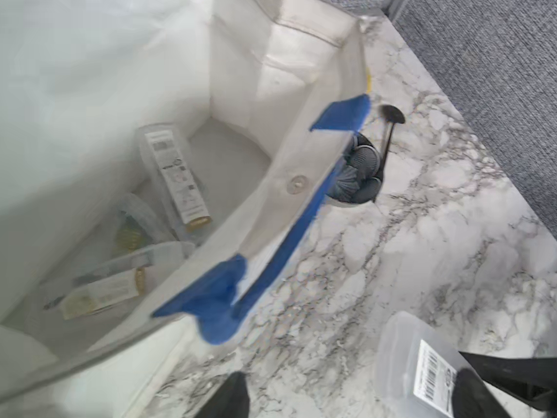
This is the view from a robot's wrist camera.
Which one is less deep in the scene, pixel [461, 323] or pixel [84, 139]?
pixel [84, 139]
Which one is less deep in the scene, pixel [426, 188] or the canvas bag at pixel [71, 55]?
the canvas bag at pixel [71, 55]
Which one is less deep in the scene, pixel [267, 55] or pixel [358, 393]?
pixel [267, 55]
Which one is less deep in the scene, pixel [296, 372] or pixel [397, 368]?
pixel [397, 368]
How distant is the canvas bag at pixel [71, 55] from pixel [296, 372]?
Roughly 0.328m.
